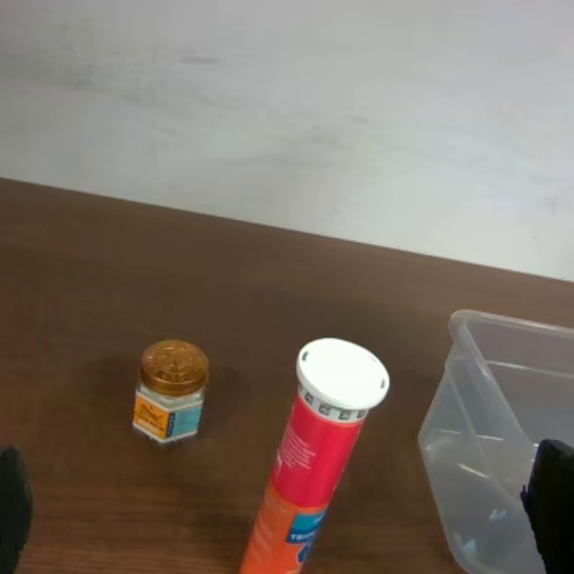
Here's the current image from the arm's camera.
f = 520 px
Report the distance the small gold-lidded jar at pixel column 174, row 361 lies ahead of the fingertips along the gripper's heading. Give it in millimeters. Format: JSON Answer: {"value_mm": 180}
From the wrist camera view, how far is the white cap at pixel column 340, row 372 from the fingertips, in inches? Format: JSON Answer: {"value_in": 3.5}
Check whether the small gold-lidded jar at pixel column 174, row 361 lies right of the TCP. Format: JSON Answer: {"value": false}
